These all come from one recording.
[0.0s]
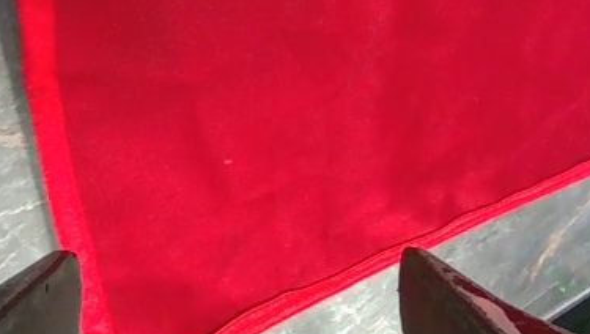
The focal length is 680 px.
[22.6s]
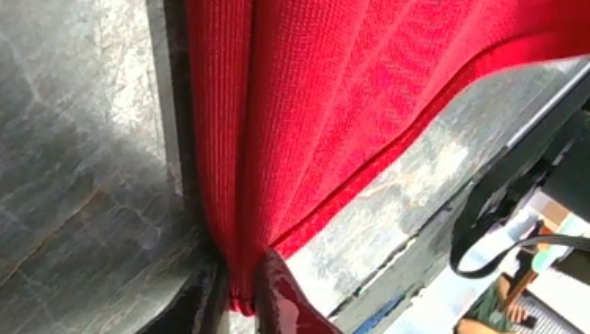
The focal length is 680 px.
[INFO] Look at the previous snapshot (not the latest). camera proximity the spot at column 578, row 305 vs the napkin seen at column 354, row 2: napkin seen at column 354, row 2
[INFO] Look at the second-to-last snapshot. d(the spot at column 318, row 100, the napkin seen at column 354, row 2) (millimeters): 33
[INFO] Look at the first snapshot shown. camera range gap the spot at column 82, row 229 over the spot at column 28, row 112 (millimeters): 29
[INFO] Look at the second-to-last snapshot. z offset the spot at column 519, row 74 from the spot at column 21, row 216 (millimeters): 100
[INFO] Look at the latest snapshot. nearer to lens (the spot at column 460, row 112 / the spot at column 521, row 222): spot at column 460, row 112
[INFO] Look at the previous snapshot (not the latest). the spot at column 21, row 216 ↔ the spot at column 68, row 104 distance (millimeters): 36
